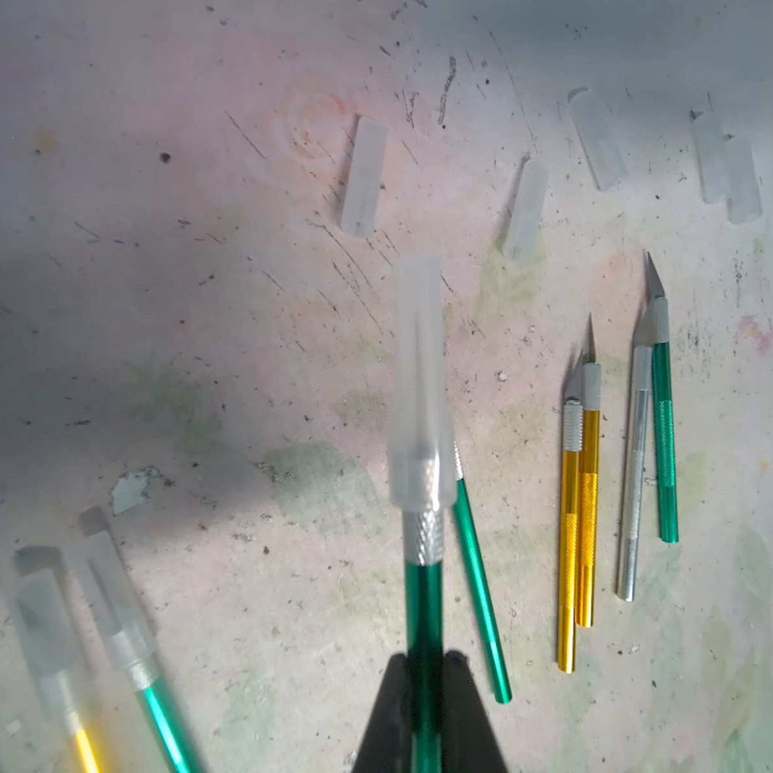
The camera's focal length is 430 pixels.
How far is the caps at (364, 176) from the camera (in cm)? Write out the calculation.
True span: about 4.3 cm
Endpoints: (355, 236), (374, 119)
Span in pixels = sqrt((374 - 355)^2 + (236 - 119)^2) = 119 px
Depth = focal length * true span / span in pixels = 430 * 4.3 / 119 = 15.5 cm
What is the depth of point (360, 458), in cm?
16.6
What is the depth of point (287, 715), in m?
0.16
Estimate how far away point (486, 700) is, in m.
0.19
